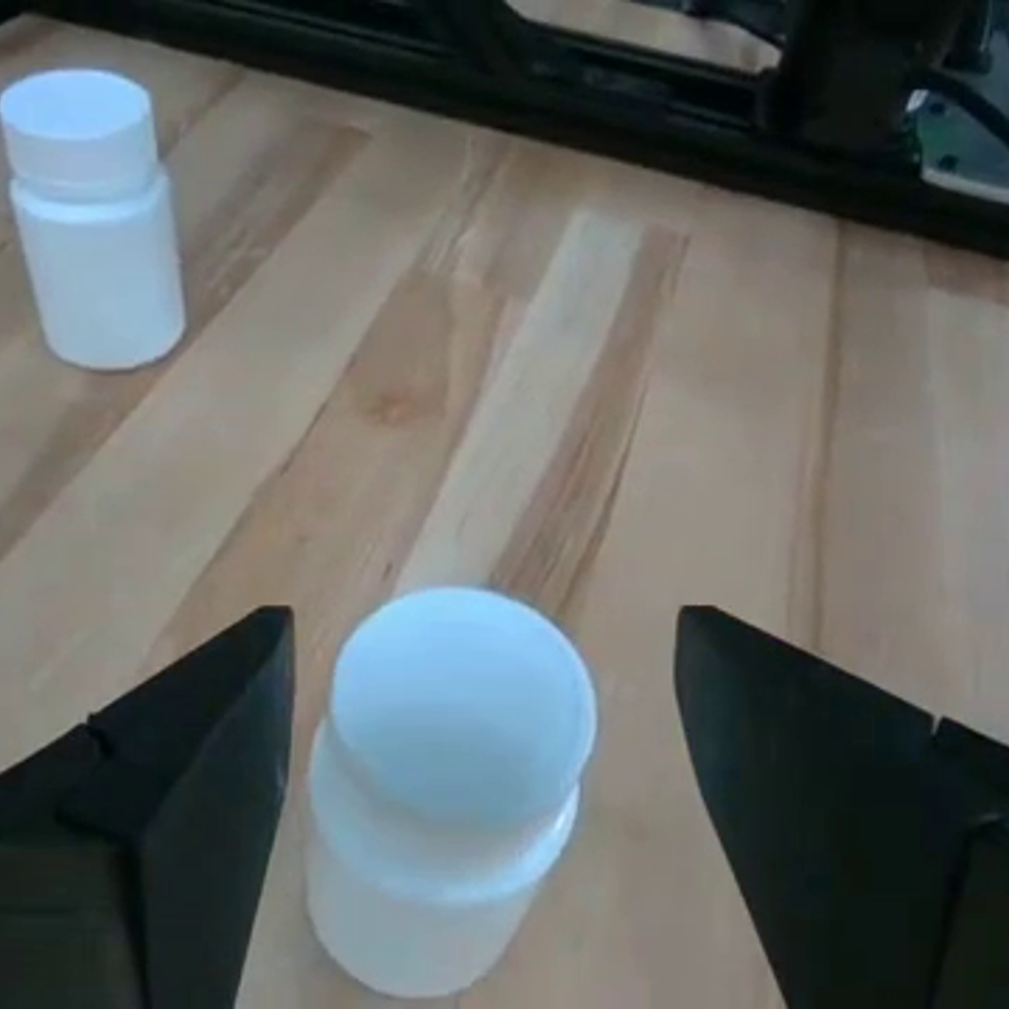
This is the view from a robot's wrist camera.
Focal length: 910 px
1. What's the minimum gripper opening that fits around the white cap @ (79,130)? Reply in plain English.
Close to 0.03 m.
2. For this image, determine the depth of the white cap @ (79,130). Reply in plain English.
About 0.22 m from the camera.
